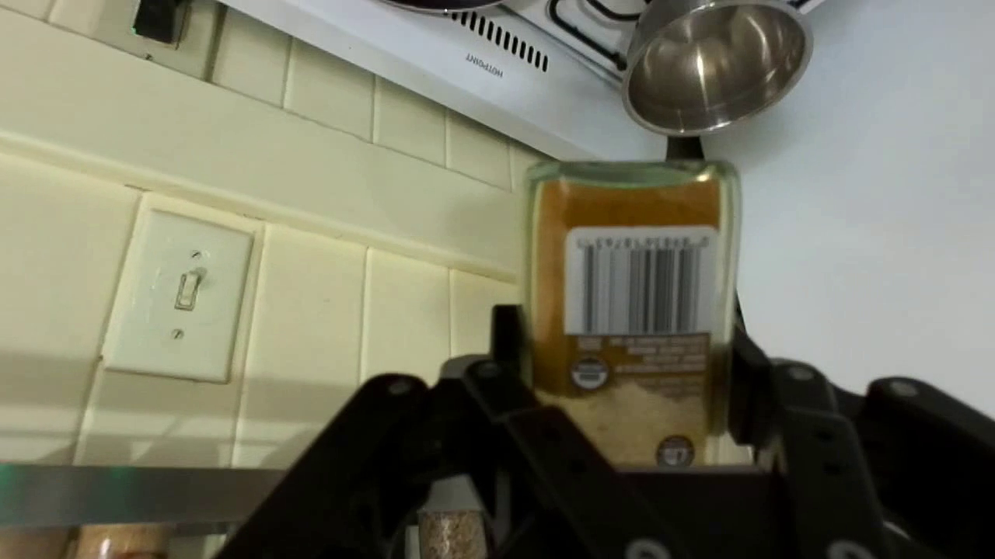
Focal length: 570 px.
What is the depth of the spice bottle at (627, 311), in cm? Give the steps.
Real span ≈ 5.0 cm
Edge pixels: (526, 307), (732, 316)
Span in pixels = √((732 - 526)² + (316 - 307)²) = 206 px
Distance = focal length · real span / span in pixels = 570 · 5.0 / 206 = 13.8 cm
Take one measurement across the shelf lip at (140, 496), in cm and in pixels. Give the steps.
Real span ≈ 2.4 cm
Edge pixels: (140, 522), (142, 467)
Span in pixels = √((142 - 140)² + (522 - 467)²) = 55 px
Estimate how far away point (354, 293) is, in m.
0.47
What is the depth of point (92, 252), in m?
0.36
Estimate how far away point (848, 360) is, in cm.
56.3
